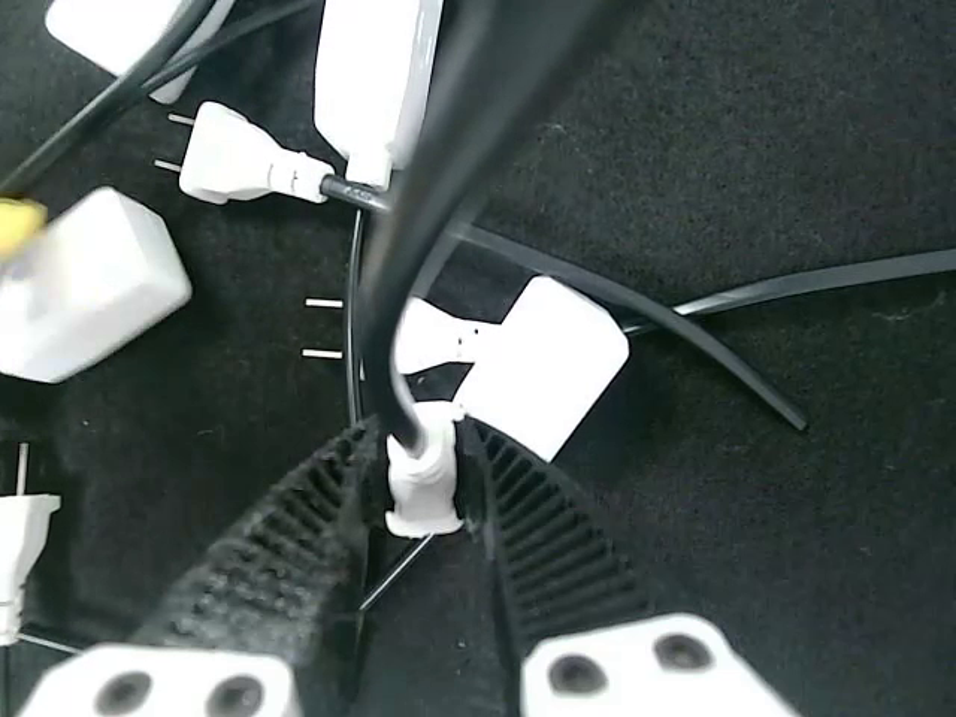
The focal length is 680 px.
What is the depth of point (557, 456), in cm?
16.6
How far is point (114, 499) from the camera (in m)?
0.185
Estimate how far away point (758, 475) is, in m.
0.158
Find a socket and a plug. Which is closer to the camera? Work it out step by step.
Socket: pixel (366, 76), depth ≈ 15.1 cm
Plug: pixel (421, 495), depth ≈ 12.3 cm
Comparison: 12.3 < 15.1
Closer to the camera: plug
